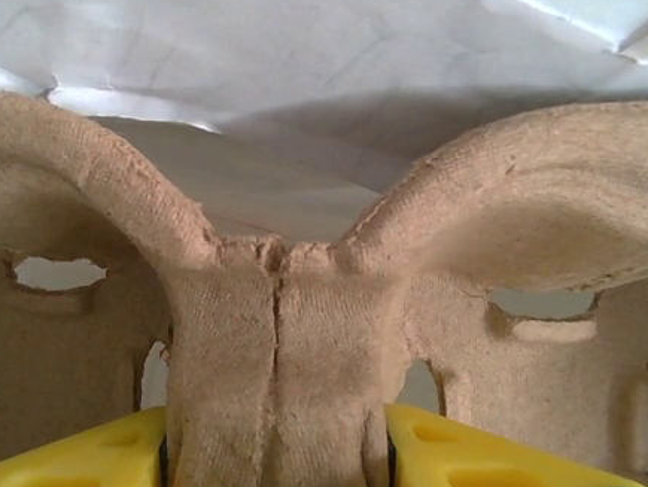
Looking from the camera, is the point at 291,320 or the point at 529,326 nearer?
the point at 291,320

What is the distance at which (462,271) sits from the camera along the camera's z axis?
0.104 m

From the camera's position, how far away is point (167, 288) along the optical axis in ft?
0.247

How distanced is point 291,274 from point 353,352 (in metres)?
0.013

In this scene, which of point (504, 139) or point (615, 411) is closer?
point (504, 139)

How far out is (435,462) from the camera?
0.073m

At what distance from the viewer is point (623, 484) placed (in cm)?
6.9

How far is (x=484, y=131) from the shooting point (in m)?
0.074

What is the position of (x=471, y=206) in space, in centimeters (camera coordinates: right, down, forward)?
(1.8, -0.5, 7.4)

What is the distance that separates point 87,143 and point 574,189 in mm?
61

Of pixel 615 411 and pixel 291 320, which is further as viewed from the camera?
pixel 615 411

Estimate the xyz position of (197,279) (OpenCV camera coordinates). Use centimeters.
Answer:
(-1.6, 0.4, 7.4)

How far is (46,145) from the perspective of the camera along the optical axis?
2.66 inches

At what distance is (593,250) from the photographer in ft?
0.295

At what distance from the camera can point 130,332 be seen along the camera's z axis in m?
0.104

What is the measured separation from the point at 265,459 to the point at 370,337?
0.064 feet

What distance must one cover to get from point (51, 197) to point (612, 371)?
105mm

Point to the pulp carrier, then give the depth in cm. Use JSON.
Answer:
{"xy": [15, 173], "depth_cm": 7.5}
